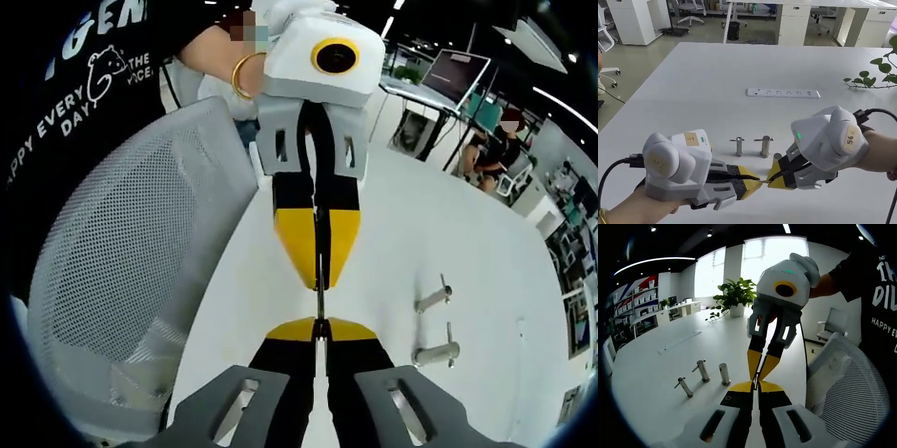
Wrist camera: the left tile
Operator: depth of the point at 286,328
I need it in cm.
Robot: 9.0 cm.
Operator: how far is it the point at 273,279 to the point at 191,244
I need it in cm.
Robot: 13.4 cm.
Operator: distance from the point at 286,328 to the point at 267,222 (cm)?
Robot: 20.9 cm.
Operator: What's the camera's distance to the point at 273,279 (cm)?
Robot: 23.3 cm.
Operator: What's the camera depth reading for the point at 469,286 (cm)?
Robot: 24.3 cm.
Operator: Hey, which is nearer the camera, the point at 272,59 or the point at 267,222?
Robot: The point at 272,59.
